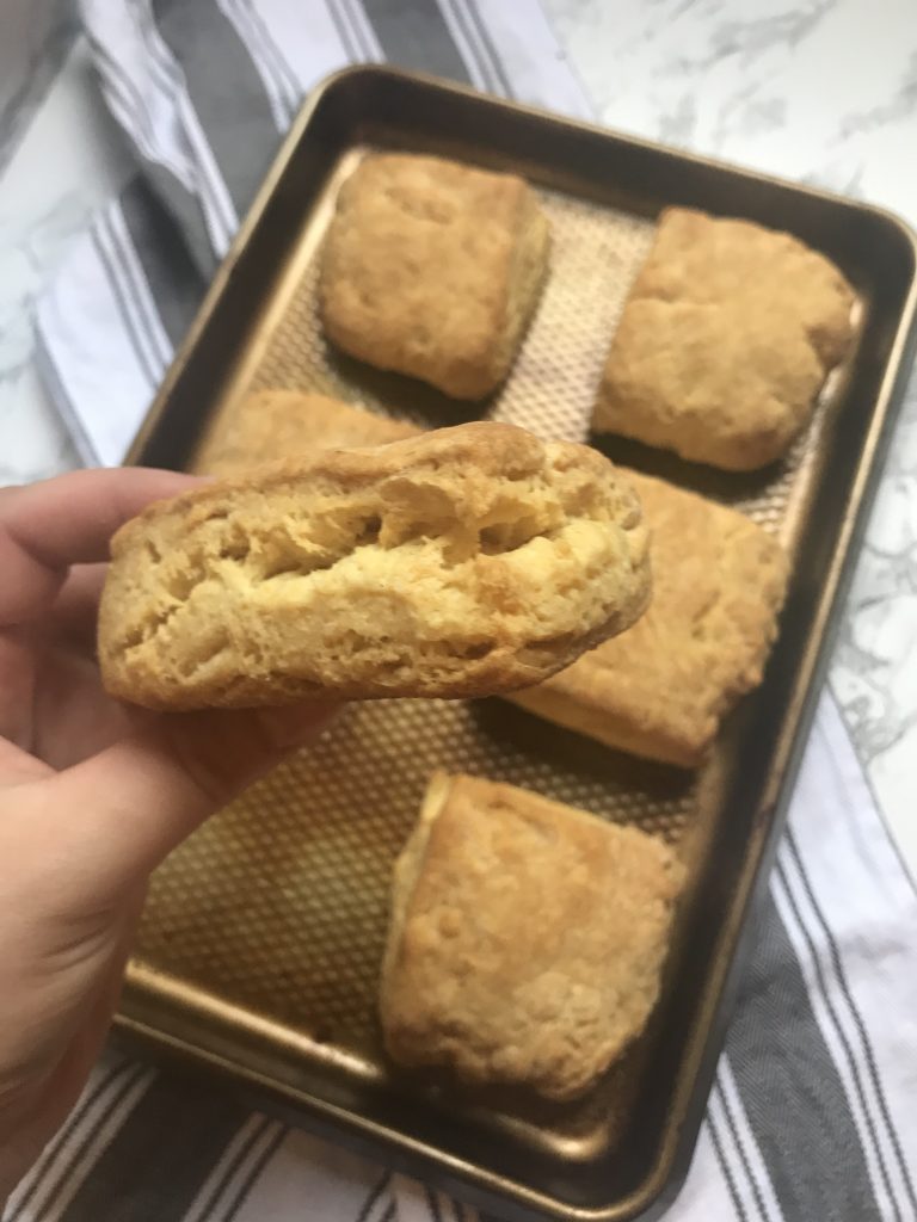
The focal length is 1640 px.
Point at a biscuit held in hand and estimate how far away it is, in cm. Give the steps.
Location: (377, 574)
Edges: (99, 623), (642, 530)
Apparent size = √((642 − 99)² + (623 − 530)²) = 551 px
Actual size ≈ 8.4 cm
Depth = focal length × actual size ÷ apparent size = 1640 × 8.4 ÷ 551 = 25.0 cm
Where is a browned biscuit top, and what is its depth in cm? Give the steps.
Location: (523, 937)
Edges: (497, 1081), (548, 801)
Apparent size = √((548 − 497)² + (1081 − 801)²) = 285 px
Actual size ≈ 5.8 cm
Depth = focal length × actual size ÷ apparent size = 1640 × 5.8 ÷ 285 = 33.4 cm
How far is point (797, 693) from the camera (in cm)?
35.1
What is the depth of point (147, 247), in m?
0.413
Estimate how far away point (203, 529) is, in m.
0.258
